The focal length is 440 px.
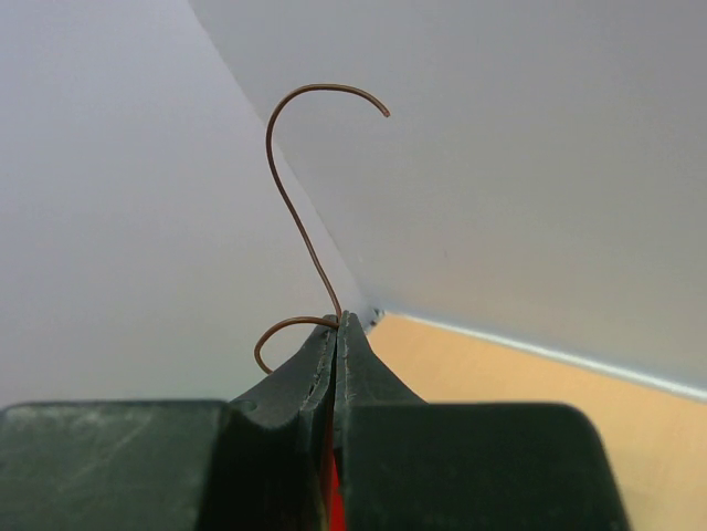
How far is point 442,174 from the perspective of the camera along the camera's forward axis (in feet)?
1.41

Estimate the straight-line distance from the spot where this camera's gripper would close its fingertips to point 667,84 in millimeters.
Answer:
255

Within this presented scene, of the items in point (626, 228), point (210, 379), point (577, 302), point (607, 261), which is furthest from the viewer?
point (210, 379)

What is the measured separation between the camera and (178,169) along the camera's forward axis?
52.3cm

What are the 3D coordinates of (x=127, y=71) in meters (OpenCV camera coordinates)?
(-0.252, -0.217, 0.477)

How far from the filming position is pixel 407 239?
54.8cm

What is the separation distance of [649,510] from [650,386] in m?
0.12

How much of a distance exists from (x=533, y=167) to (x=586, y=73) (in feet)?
0.29

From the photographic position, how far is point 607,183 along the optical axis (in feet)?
1.06

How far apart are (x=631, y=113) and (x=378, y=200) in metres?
0.29

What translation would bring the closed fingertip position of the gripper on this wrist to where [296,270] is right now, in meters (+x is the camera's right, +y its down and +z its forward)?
(-0.082, -0.016, 0.497)

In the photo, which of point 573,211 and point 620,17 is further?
point 573,211

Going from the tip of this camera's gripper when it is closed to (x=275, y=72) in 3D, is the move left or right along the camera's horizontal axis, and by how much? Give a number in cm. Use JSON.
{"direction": "left", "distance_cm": 8.5}

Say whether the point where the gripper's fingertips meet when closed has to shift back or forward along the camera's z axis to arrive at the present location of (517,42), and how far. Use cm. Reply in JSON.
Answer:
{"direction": "forward", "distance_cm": 14.8}

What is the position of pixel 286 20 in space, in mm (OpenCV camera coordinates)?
(-67, -242, 422)

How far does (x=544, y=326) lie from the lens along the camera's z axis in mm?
488

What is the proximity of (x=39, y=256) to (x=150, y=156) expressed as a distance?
0.517ft

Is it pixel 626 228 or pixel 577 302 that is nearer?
pixel 626 228

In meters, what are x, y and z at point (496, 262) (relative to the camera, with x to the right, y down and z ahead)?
(0.151, -0.006, 0.468)

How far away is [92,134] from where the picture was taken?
0.46 meters

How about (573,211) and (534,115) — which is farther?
(573,211)

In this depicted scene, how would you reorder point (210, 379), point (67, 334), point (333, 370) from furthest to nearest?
point (210, 379) > point (67, 334) > point (333, 370)

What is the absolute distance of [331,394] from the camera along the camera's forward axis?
3.34 inches

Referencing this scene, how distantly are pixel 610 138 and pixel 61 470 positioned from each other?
1.149 ft

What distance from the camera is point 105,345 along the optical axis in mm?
494

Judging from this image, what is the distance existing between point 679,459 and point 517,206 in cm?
25.4

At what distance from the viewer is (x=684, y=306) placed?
0.35 m
